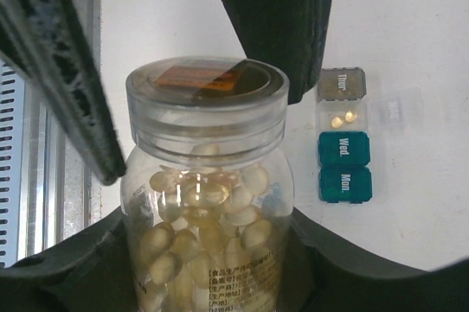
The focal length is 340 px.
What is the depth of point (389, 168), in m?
0.286
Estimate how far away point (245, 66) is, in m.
0.085
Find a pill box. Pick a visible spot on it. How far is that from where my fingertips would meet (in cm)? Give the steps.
Where the fingertips would meet: at (208, 199), depth ≈ 14.9 cm
Pill box: at (340, 148), depth ≈ 27.4 cm
Ahead = object depth - fingertip depth = 27.4 - 14.9 = 12.5 cm
Right of the fingertips ≈ 10.7 cm
Down from the fingertips ≈ -2.7 cm
Straight-line distance = sqrt(ahead^2 + right^2 + down^2) = sqrt(12.5^2 + 10.7^2 + (-2.7)^2) = 16.7 cm
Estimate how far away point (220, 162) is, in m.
0.075
